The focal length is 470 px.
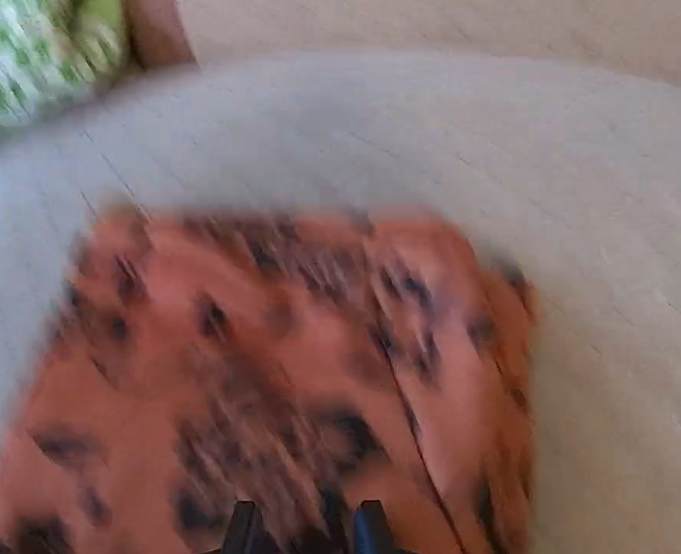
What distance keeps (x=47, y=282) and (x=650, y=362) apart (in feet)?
1.329

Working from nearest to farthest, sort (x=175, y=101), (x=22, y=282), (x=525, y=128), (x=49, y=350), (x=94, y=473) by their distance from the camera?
(x=94, y=473) → (x=49, y=350) → (x=22, y=282) → (x=525, y=128) → (x=175, y=101)

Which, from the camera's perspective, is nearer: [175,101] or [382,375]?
[382,375]

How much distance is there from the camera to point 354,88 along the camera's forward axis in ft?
1.399

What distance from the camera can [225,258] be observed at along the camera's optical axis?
0.748 feet

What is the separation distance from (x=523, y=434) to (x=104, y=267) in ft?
0.719

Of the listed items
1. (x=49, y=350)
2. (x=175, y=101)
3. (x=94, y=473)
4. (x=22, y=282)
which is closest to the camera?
(x=94, y=473)

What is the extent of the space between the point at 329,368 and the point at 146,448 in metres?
0.079

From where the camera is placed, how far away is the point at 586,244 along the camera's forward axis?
278mm

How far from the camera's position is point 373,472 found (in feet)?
0.485

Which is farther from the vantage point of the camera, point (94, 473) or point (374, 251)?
point (374, 251)

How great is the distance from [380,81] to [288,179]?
0.556ft

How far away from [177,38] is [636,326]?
1.896 feet

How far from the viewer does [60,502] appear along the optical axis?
147mm

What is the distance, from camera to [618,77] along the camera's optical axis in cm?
43.8

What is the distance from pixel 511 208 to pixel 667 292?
0.117 meters

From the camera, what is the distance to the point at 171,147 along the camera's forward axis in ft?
1.299

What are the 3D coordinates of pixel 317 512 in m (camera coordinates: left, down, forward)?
(0.007, 0.077, 0.141)

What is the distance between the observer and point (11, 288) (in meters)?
0.312

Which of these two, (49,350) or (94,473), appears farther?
(49,350)

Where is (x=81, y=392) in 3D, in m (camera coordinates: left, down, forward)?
(0.114, 0.047, 0.181)

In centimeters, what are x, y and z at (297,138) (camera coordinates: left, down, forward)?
(3.2, -11.3, 37.4)

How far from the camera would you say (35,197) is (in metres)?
0.390
